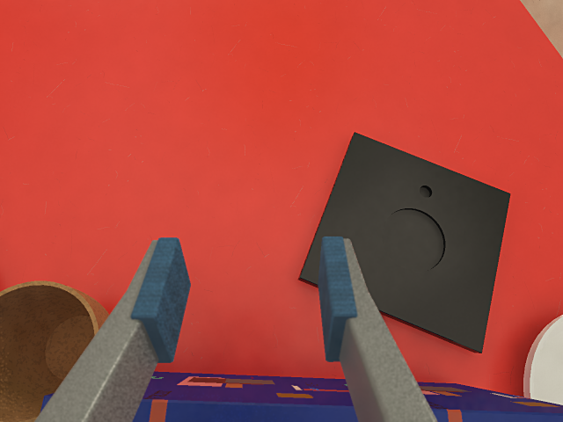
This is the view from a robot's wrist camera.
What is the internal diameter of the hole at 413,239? 53 mm
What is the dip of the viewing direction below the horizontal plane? 70°
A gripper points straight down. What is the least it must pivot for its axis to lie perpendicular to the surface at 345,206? 0°
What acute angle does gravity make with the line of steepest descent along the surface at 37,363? 26°
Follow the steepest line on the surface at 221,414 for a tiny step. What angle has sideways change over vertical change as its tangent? 90°
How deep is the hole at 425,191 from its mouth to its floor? 4 mm
